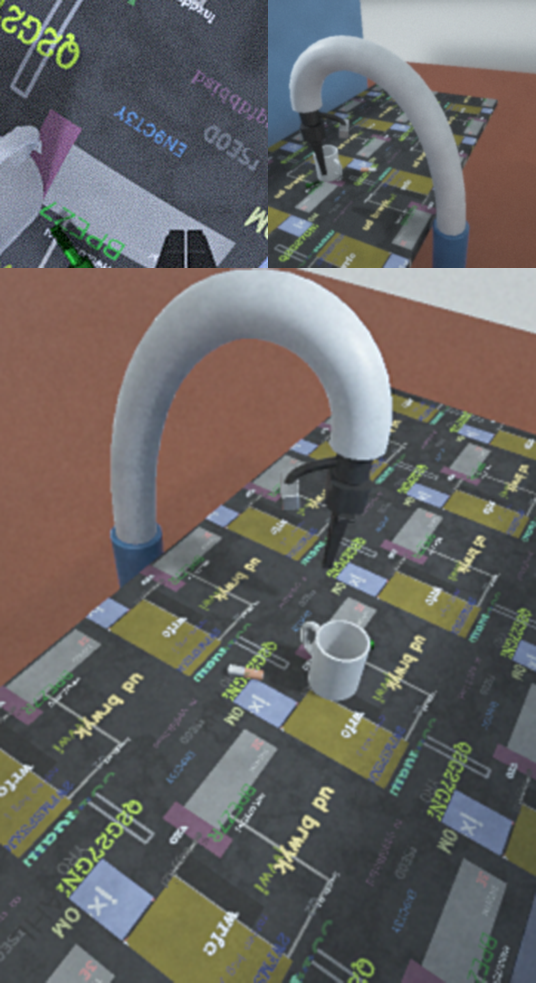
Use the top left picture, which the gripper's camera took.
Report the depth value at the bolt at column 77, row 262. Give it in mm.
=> 234
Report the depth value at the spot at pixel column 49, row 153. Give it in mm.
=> 236
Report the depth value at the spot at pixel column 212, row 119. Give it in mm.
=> 215
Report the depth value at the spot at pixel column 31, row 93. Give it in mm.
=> 231
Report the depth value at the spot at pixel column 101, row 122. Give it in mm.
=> 227
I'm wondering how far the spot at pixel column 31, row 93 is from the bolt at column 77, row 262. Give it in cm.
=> 12.2
